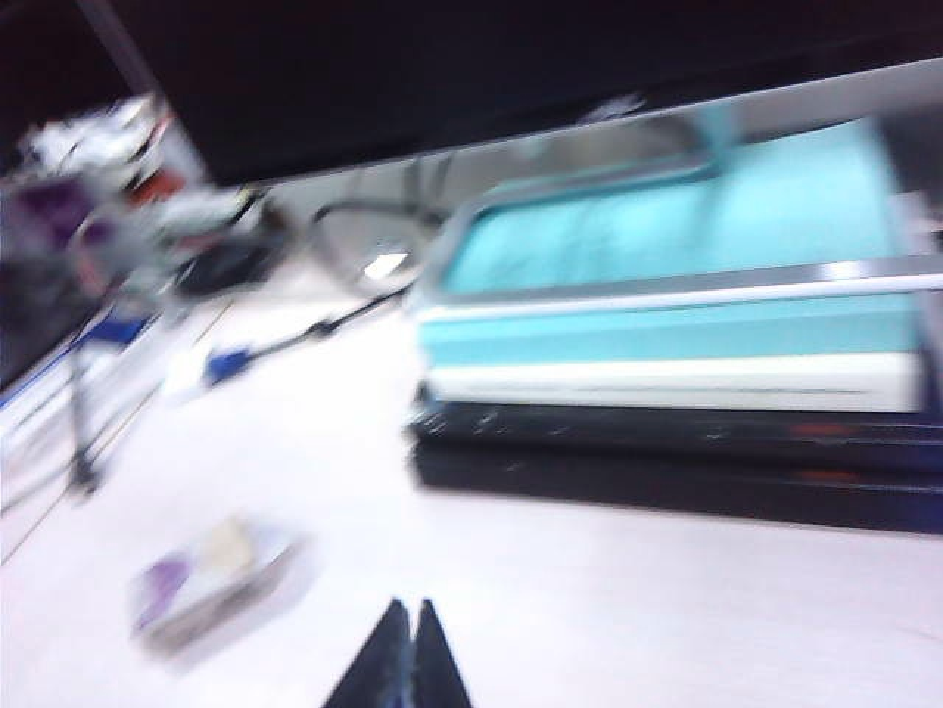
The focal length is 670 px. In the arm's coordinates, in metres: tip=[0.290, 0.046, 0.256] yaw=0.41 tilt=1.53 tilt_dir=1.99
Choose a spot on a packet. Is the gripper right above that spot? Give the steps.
Packet: pixel (212, 581)
Where the gripper would land: below the picture
Error right in the picture ≈ -0.217 m
Error up in the picture ≈ 0.189 m
Picture right, in the arm's axes = (cos(yaw), sin(yaw)) = (cos(0.41), sin(0.41)) = (0.917, 0.399)
Picture up, in the arm's axes = (-sin(yaw), cos(yaw)) = (-0.399, 0.917)
Move = error right × picture right + error up × picture up = -0.217 × (0.917, 0.399) + 0.189 × (-0.399, 0.917) = (-0.274, 0.087) m
Goal = tip + move = (0.290, 0.046) + (-0.274, 0.087) = (0.016, 0.133) m
Length of the move = √((-0.274)² + 0.087²) = 0.287 m
Lined up (within 0.02 m)? 0.287 ≥ 0.02, so no
